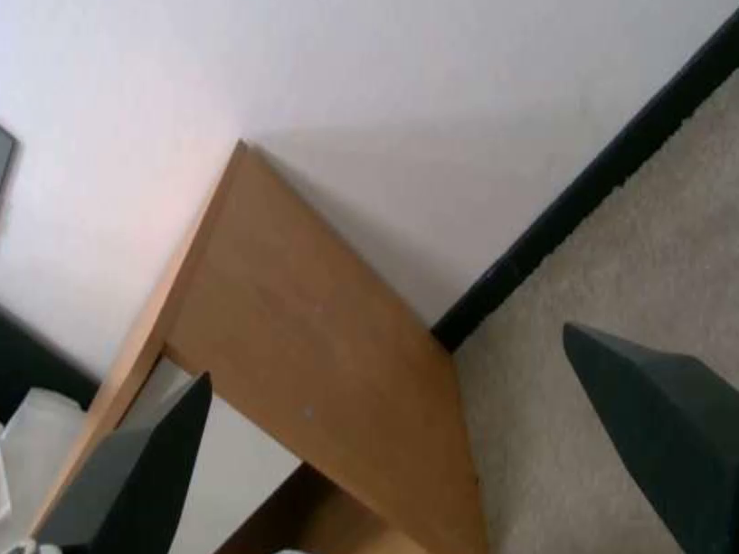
closer one? the point at (255, 492) / the point at (40, 126)
point at (255, 492)
closer one? the point at (70, 184) / the point at (329, 394)
point at (329, 394)
closer one? the point at (197, 84) / the point at (288, 341)
point at (288, 341)
If you measured straight from the point at (70, 184) to the point at (255, 492) with a ruler, what would you get? Report lengths in millimeters.
466
How far apart are the point at (288, 341) and the point at (197, 84) in real space, point to point? Report lengths in millimeters.
302
Guess how far the point at (367, 113) is from the lens. Report lengths in millimeters.
589
Distance between the point at (329, 394) and the point at (40, 126) please
Report lengths in millimeters.
500
